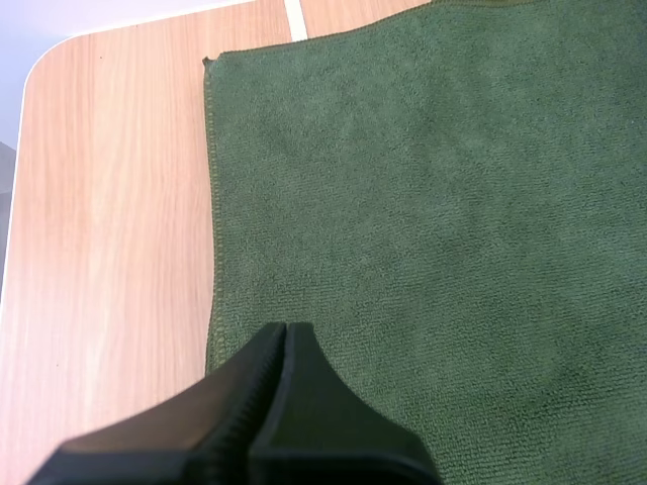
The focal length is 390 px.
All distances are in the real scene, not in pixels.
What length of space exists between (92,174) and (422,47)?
0.823 feet

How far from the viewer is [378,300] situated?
0.740 ft

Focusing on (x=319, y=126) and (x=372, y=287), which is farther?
(x=319, y=126)

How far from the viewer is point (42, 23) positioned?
0.990 feet

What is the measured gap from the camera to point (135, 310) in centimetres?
24.0

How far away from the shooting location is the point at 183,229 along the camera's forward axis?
0.834ft

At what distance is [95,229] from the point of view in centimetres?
26.0

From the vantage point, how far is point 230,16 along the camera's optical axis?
12.10 inches

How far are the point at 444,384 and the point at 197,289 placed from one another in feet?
0.502

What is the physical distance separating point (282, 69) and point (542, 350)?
0.247 metres

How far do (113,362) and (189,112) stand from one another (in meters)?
0.175

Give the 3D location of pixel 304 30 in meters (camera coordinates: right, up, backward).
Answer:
(-0.019, 0.159, -0.297)

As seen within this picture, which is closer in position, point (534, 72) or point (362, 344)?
point (362, 344)

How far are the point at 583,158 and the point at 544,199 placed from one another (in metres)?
0.038

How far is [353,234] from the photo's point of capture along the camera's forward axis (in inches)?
9.46

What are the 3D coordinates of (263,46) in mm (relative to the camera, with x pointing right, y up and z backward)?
(-50, 145, -293)

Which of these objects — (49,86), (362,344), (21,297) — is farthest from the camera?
(49,86)

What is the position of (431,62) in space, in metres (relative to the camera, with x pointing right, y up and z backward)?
(0.071, 0.126, -0.276)

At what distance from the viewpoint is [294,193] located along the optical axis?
252 millimetres

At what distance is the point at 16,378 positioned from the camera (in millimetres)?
234

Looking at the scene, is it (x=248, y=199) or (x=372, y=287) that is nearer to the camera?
(x=372, y=287)

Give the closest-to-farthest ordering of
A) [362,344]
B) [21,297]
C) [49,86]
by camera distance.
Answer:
[362,344] < [21,297] < [49,86]

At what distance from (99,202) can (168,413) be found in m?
0.248
